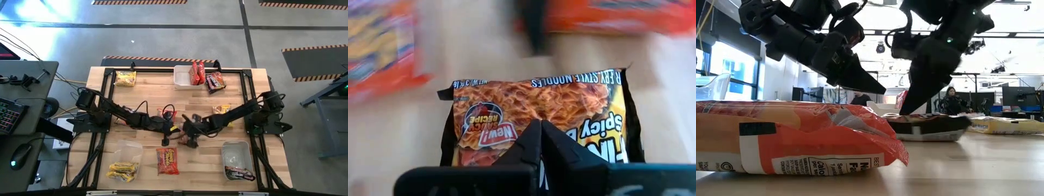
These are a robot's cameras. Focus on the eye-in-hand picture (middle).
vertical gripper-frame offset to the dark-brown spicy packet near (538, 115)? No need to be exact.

Looks like 6 mm up.

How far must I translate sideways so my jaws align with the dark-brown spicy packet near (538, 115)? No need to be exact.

About 2 mm to the left.

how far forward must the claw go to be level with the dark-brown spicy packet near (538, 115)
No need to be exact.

5 mm from the fingertips.

